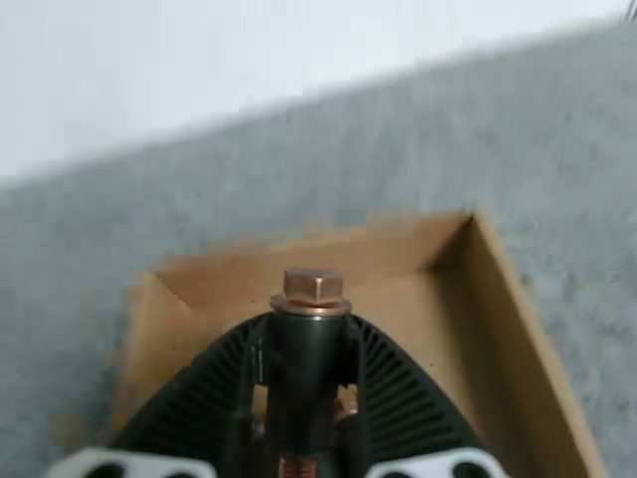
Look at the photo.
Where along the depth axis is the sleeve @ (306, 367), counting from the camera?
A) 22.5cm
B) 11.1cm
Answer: B
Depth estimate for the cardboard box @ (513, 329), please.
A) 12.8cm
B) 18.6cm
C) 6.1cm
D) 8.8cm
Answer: B
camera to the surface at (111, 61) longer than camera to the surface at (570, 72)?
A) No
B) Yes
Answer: A
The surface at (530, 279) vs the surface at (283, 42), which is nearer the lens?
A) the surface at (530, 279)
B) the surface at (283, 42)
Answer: A
